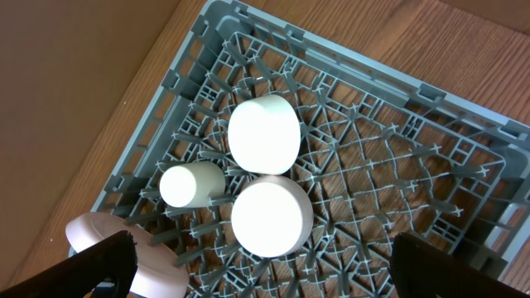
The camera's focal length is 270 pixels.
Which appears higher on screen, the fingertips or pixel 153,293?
The fingertips are higher in the photo.
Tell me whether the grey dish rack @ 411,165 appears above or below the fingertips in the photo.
In the photo, the grey dish rack @ 411,165 is above the fingertips.
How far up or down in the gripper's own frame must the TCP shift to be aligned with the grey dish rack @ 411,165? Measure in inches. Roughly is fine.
Shift 5 inches down.
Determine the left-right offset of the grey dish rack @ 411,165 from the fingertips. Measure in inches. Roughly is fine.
About 8 inches to the right.
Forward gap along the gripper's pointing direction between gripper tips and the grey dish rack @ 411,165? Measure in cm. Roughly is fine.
27 centimetres along the approach axis.
